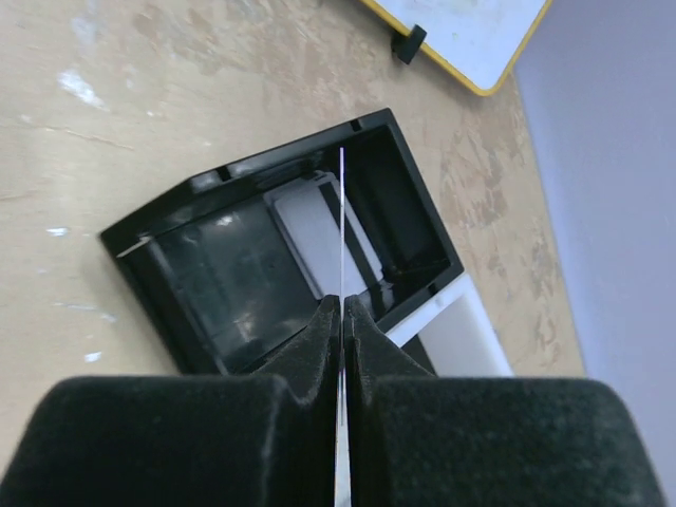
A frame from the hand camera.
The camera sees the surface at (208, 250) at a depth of 27 cm.
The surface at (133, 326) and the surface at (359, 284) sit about 15 cm from each other.
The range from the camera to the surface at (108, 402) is 3 cm.
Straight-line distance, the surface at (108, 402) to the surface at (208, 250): 24 cm.
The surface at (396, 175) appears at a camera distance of 28 cm.
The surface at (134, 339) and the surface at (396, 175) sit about 19 cm from each other.
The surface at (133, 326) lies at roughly 24 cm from the camera.
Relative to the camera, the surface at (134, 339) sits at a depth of 24 cm.
